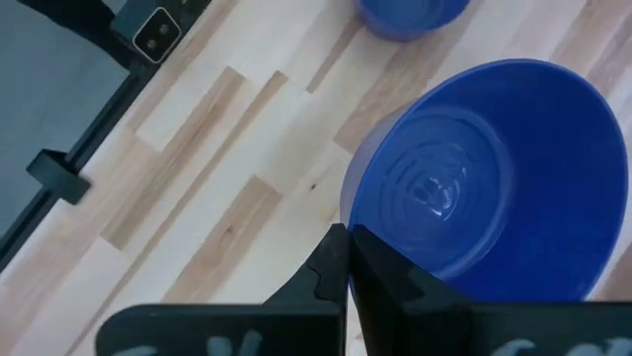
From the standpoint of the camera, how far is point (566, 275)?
134 mm

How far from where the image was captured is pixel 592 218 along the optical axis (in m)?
0.13

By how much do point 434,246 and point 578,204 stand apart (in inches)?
2.47

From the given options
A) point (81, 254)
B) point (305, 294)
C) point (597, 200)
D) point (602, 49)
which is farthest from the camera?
point (602, 49)

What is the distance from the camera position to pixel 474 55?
1.071ft

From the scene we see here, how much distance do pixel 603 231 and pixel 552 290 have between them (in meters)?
0.03

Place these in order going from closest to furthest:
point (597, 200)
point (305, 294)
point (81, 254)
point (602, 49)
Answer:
point (305, 294) → point (597, 200) → point (81, 254) → point (602, 49)

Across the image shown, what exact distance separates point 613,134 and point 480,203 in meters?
0.06

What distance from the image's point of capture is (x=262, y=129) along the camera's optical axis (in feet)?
1.04

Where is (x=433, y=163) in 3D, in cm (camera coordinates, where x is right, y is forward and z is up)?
(5.5, 15.2, 0.8)

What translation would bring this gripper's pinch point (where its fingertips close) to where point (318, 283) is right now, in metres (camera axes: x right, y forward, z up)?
(-0.010, -0.043, -0.003)

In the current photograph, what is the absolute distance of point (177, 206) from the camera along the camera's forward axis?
0.31 meters

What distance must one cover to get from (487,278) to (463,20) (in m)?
0.28

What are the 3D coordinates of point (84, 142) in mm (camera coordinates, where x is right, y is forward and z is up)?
(-226, 310, 36)

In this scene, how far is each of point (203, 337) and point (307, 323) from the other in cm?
1.2

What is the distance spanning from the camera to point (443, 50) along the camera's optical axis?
326mm

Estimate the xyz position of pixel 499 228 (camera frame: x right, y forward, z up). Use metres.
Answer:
(0.091, 0.160, -0.024)

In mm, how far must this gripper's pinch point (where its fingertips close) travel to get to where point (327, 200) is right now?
205

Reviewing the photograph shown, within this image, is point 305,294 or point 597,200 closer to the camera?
point 305,294

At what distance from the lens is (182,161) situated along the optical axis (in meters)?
0.31

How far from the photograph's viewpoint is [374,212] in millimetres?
147

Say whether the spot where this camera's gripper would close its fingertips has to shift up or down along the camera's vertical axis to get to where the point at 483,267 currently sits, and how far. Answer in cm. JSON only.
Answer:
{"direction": "down", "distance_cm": 2.4}

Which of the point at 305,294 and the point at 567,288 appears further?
the point at 567,288

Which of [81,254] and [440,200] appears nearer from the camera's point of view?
[440,200]

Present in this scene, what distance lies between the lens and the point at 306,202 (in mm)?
313

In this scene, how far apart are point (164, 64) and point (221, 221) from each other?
165 mm

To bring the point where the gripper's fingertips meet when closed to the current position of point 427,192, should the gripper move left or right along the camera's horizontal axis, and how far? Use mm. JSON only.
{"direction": "right", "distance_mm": 42}
